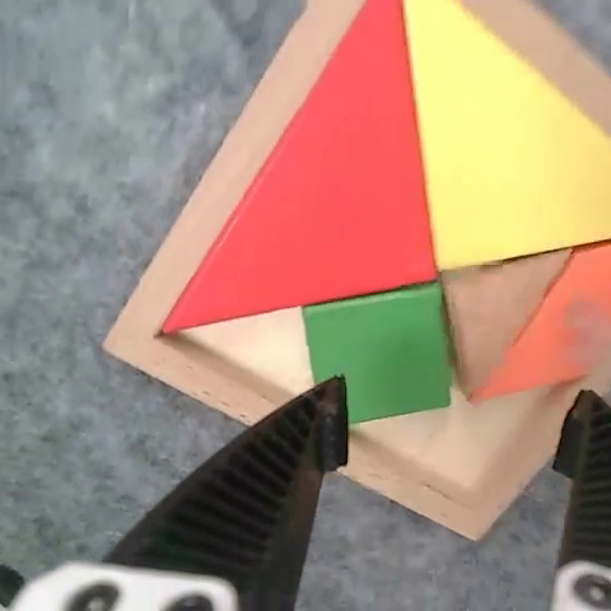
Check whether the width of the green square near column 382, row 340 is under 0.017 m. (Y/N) N
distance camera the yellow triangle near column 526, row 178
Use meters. Roughly 0.154 m
